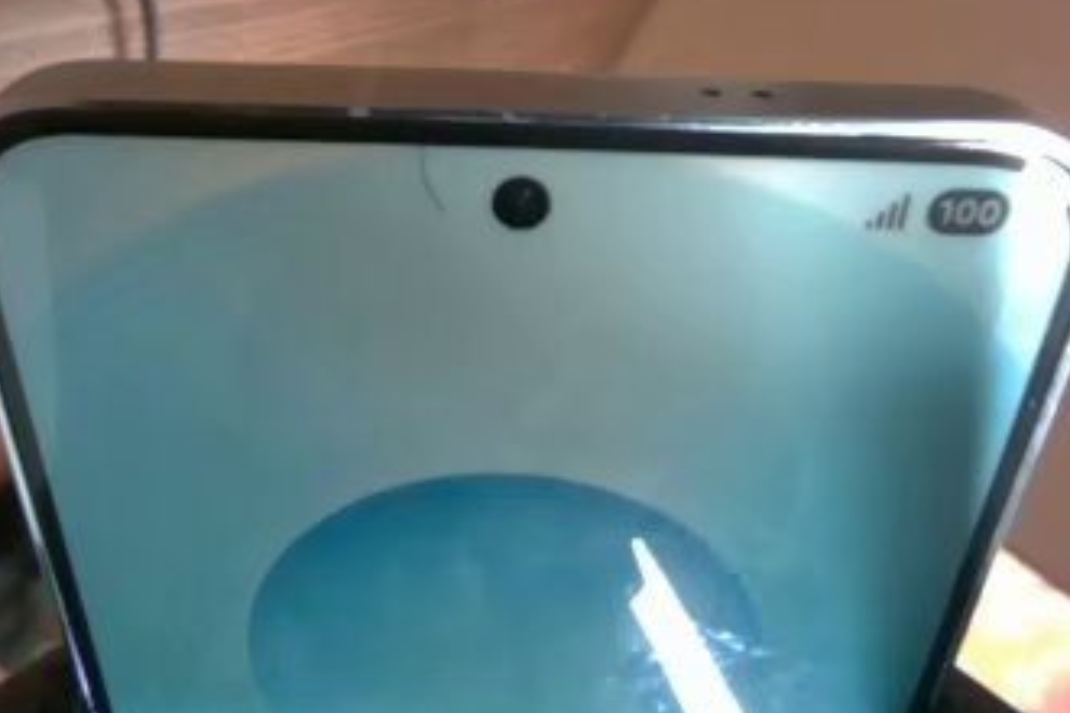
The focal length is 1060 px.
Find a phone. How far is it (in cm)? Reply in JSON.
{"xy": [526, 377], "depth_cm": 6.9}
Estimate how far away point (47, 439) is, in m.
0.072
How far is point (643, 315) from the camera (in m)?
0.066
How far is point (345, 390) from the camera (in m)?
0.070
